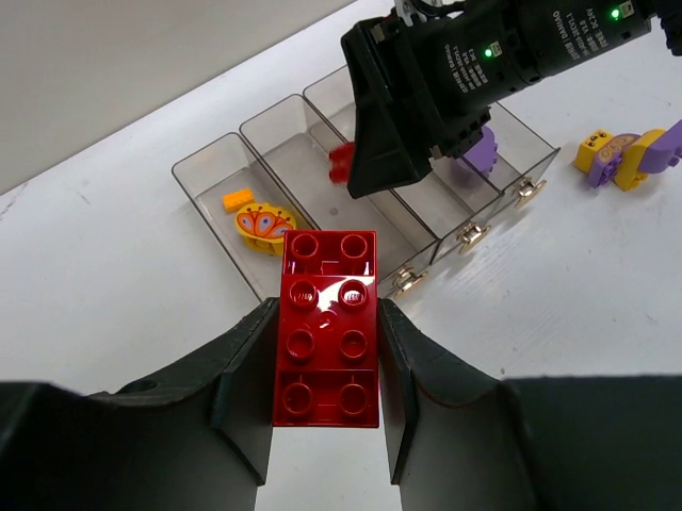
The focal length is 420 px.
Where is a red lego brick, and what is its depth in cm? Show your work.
Location: (327, 356)
Edge pixels: (325, 231), (325, 425)
Apparent size = 425 - 231 = 194 px
Actual size ~ 6.0 cm
Distance = focal length * actual size / apparent size = 420 * 6.0 / 194 = 13.0 cm
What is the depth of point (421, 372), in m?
0.081
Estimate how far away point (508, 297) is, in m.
0.412
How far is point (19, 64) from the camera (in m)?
0.399
